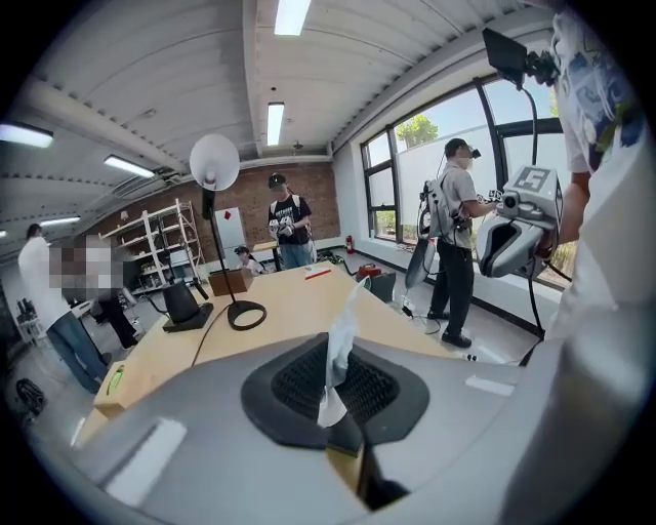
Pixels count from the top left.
The scene depth at the spot at pixel (292, 161) is three hundred forty-nine centimetres.
The z-distance from the camera to the spot at pixel (220, 160) is thirty-five centimetres.
The spot at pixel (275, 171) is at a depth of three hundred sixty-one centimetres.
The distance from the camera to the spot at pixel (271, 198) is three hundred seventy-seven centimetres.
